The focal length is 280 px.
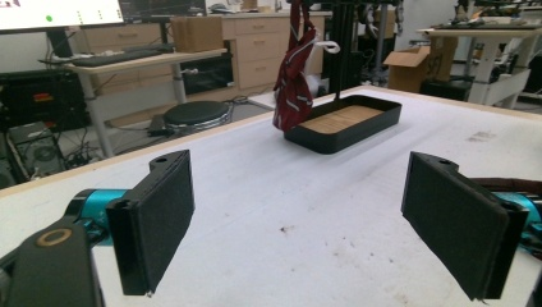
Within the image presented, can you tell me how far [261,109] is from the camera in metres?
2.626

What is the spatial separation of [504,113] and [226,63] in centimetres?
255.5

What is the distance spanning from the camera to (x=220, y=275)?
8.01 inches

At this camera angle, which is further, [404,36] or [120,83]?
[404,36]

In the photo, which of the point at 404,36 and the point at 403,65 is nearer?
the point at 403,65

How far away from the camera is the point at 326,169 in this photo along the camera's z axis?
33.6 centimetres

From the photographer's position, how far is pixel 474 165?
0.333 m

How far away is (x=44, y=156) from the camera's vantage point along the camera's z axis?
129.0cm

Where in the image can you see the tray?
(345, 122)

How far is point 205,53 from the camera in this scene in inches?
60.99

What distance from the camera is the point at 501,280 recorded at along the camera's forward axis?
64mm

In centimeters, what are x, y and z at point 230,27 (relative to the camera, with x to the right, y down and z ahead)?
(-38.4, -119.3, 262.0)

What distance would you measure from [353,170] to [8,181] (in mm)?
1377

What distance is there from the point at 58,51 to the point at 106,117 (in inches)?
15.97

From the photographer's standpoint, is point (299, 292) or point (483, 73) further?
point (483, 73)

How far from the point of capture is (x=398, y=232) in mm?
236

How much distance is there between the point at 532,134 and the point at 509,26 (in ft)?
5.827

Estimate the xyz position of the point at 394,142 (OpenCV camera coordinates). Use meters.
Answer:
(0.177, -0.016, 0.398)
